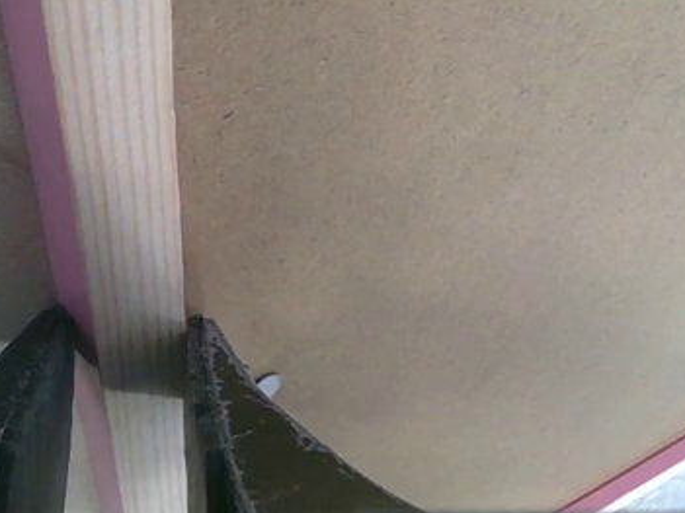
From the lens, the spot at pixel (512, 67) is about 153 mm away.
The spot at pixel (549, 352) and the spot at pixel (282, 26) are 165 mm apart.
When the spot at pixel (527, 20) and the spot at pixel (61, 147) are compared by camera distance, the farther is the spot at pixel (527, 20).
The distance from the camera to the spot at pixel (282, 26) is 115 mm.
